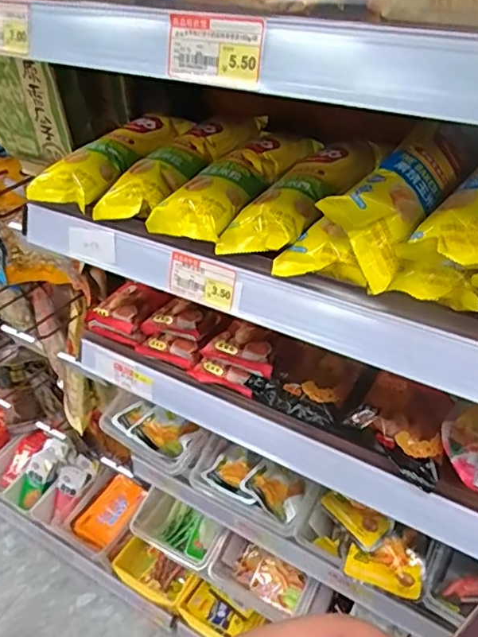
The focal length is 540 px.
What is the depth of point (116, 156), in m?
0.56
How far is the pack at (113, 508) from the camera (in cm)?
123.8
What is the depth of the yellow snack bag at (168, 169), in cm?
56.6
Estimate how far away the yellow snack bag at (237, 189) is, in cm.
52.9
